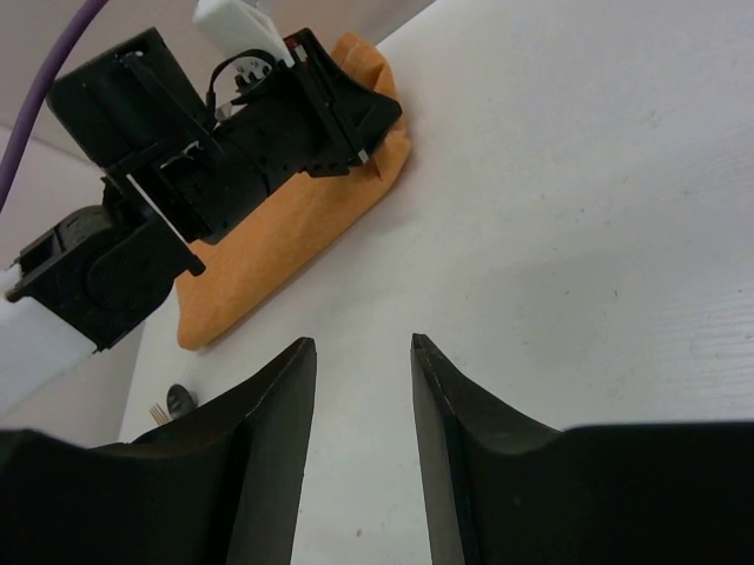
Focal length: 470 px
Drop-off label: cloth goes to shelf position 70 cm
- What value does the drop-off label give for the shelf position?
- 70 cm
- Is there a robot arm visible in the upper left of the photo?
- Yes, there is.
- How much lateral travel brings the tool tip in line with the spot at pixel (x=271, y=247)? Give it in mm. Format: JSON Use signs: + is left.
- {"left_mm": 105}
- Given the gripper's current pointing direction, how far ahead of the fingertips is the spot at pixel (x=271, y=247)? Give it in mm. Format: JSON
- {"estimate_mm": 259}
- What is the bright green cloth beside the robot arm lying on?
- The cloth beside the arm is orange rather than green, and it is lying on a pale, whitish surface.
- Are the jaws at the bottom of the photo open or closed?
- The gripper is open, with a clear gap between its jaws.
